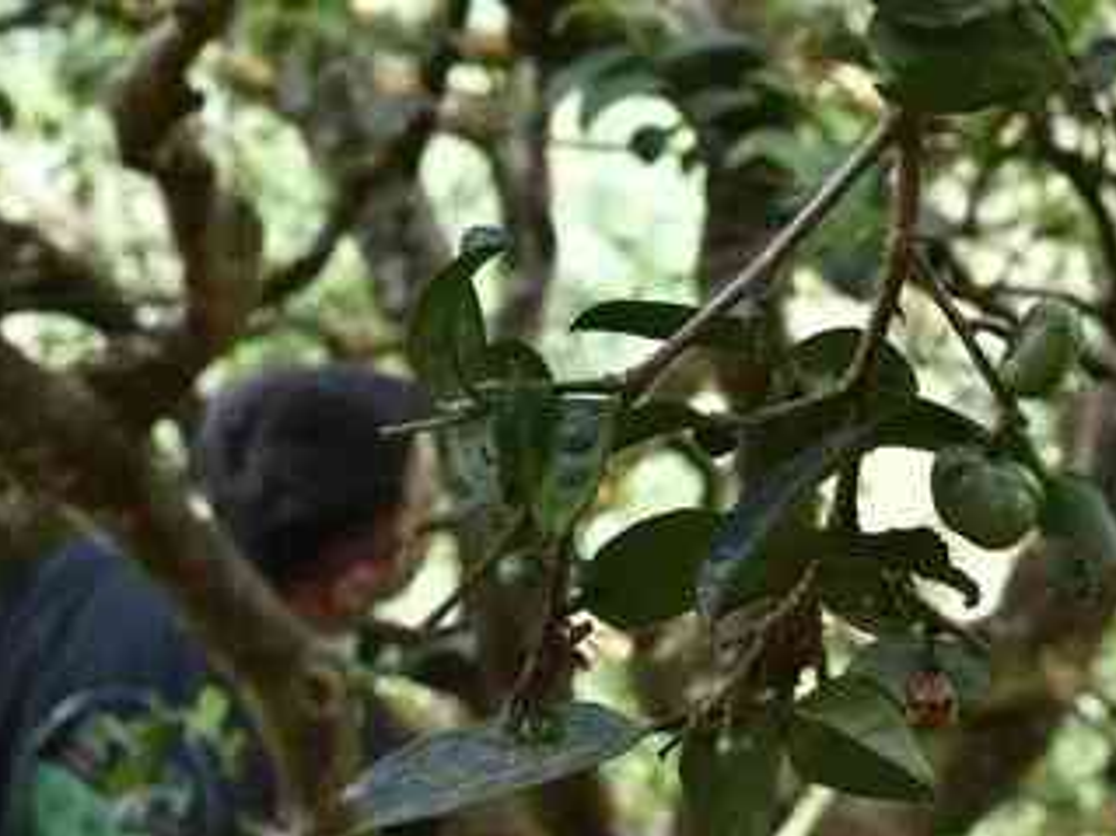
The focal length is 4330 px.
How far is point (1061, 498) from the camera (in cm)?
121.5
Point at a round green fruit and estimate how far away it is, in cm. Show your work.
Pixel: (984, 498)
Endpoints: (935, 463), (1030, 529)
Apparent size = √((1030 − 935)² + (529 − 463)²) = 116 px
True size ≈ 3.1 cm
Distance from the camera = focal length × true size ÷ apparent size = 4330 × 3.1 ÷ 116 = 115.7 cm
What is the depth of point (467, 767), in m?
1.18
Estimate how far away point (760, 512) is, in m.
1.16
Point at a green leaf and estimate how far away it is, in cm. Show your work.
Pixel: (484, 764)
Endpoints: (344, 802), (638, 725)
Apparent size = √((638 − 344)² + (802 − 725)²) = 304 px
True size ≈ 8.3 cm
Distance from the camera = focal length × true size ÷ apparent size = 4330 × 8.3 ÷ 304 = 118.2 cm
